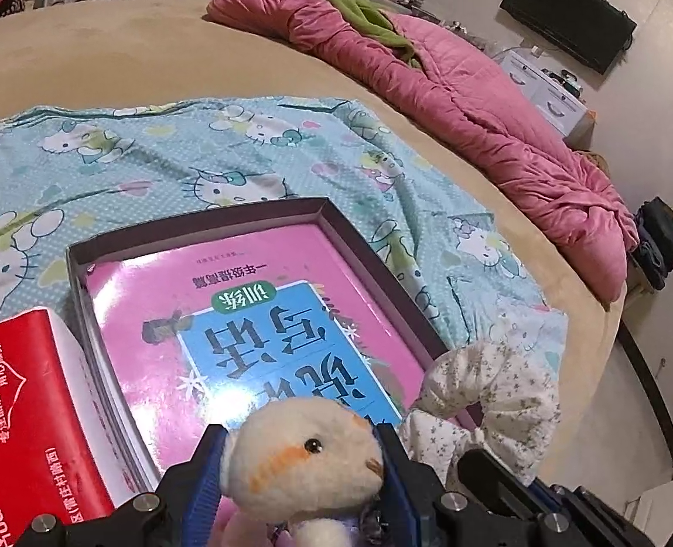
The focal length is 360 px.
How far is the spot at <360, 163> away from the spot at <220, 139>, in meters? Round it. Answer: The distance of the spot at <360, 163> from the spot at <220, 139> is about 0.18 m.
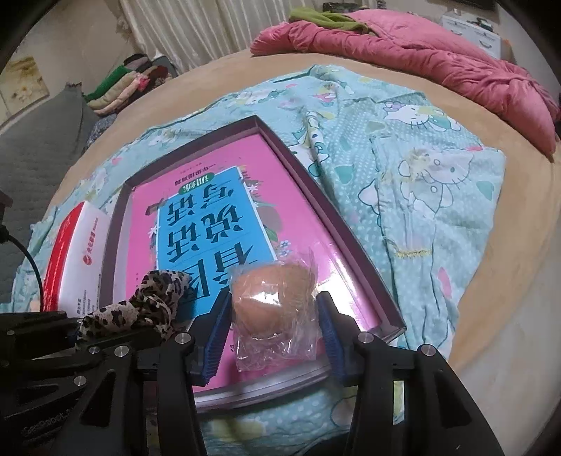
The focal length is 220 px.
How far is the spot at <353, 65> away from the spot at <427, 197>, in meters? Round it. Answer: The distance of the spot at <353, 65> from the spot at <427, 197> is about 0.55 m.
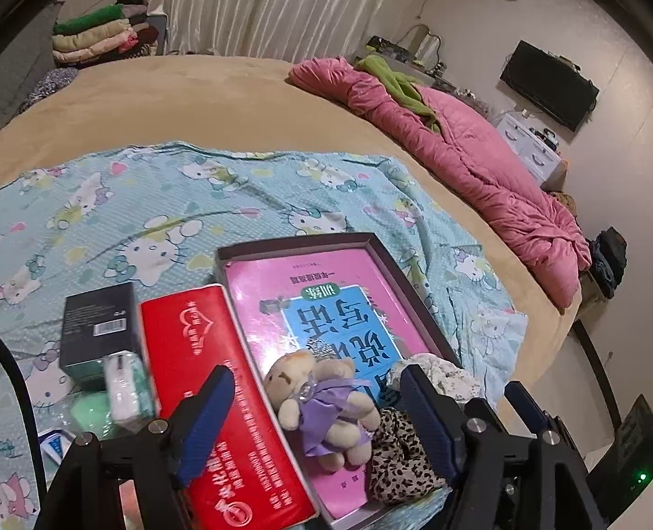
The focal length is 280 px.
How far is the spot at <392, 364> away from the spot at <395, 68>, in meters? Round it. Answer: The distance of the spot at <392, 364> from the spot at <395, 68> is about 3.04 m.
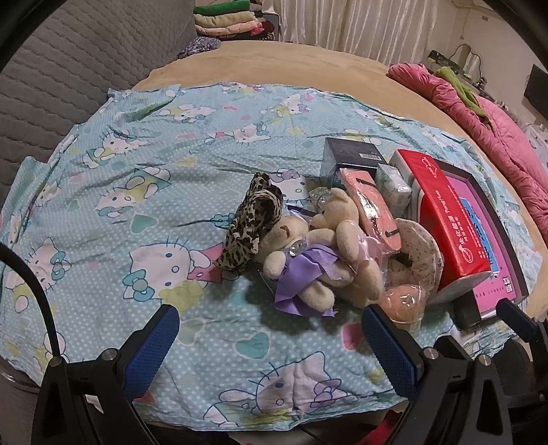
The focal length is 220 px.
How far is the spot at <116, 144> away from the spot at <163, 280>, in meters? Round it. Answer: The distance of the spot at <116, 144> from the spot at <163, 280> is about 0.30 m.
